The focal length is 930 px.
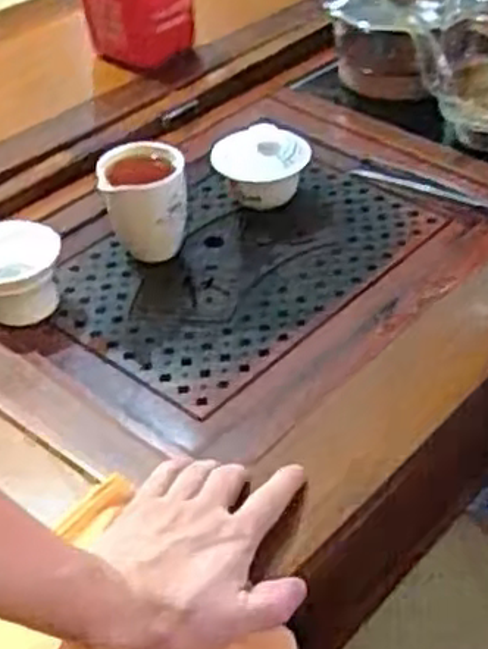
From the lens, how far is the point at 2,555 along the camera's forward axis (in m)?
0.383

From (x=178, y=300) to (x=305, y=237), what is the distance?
0.133m

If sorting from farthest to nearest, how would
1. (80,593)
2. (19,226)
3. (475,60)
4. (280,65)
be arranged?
(280,65)
(475,60)
(19,226)
(80,593)

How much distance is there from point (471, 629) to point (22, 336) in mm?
871

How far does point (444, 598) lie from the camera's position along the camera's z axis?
1.354 meters

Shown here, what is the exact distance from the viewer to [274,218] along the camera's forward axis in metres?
0.870

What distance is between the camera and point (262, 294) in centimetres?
78.9

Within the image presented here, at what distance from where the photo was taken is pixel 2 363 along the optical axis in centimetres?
71.1

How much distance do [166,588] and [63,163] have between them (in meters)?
0.575

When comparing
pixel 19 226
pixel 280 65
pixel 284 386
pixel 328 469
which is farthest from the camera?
pixel 280 65

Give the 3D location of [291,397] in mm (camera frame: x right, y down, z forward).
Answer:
(35, 53, 675)

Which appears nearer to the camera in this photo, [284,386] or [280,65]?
[284,386]

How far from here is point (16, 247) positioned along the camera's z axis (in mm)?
785

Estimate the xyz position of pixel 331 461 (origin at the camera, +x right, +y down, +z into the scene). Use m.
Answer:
(0.057, 0.089, 0.596)

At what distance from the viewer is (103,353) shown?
74.6cm

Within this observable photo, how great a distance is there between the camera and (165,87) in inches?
41.28

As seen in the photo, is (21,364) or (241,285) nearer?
(21,364)

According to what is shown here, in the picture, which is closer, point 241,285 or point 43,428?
point 43,428

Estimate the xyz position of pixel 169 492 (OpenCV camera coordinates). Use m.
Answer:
(-0.043, 0.099, 0.547)

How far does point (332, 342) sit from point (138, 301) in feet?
0.566

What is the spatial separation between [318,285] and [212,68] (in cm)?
38.7

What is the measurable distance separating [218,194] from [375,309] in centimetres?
21.8

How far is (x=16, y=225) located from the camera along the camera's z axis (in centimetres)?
79.7
